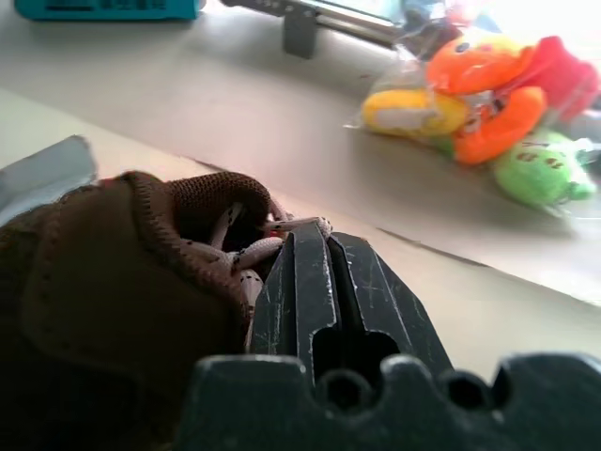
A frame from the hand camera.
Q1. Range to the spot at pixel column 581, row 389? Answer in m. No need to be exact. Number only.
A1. 0.05

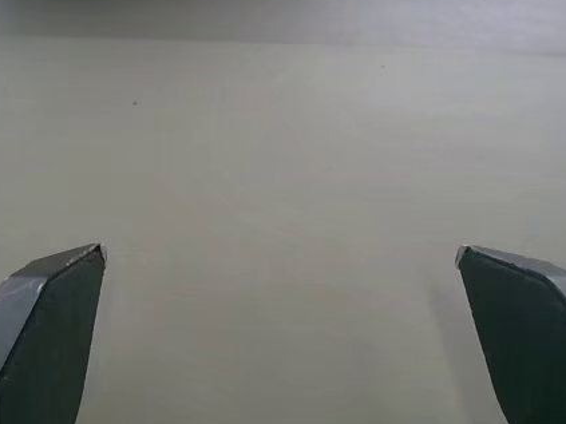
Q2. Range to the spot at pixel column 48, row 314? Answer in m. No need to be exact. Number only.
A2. 0.07

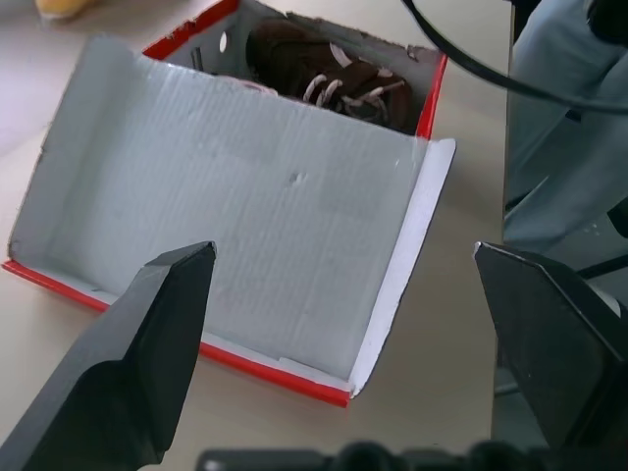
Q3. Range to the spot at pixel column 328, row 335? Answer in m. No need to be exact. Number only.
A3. 0.20

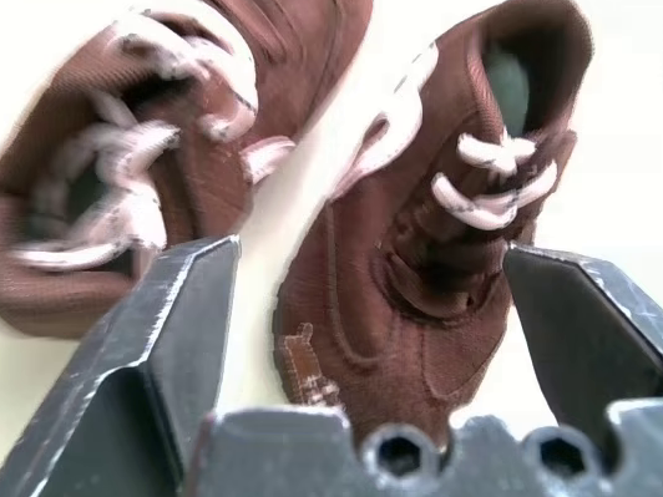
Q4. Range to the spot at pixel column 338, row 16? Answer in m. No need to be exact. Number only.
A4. 0.18

